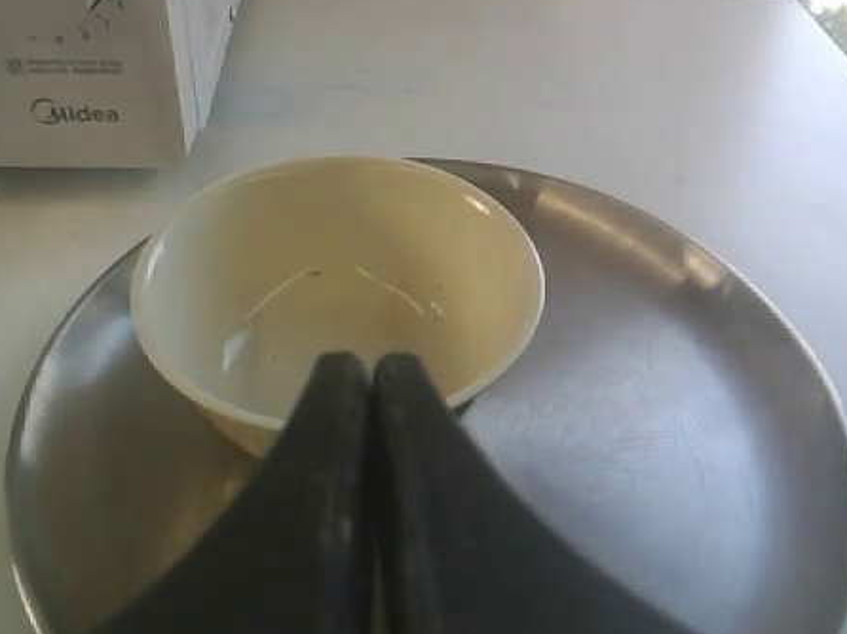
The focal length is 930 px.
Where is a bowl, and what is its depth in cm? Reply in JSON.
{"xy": [335, 285], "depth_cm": 34.7}
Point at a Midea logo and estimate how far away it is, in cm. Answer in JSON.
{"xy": [73, 112], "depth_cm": 39.4}
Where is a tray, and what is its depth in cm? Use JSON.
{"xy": [659, 445], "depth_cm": 29.8}
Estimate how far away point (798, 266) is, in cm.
38.2
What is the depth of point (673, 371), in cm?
32.3
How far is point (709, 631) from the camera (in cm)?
24.9
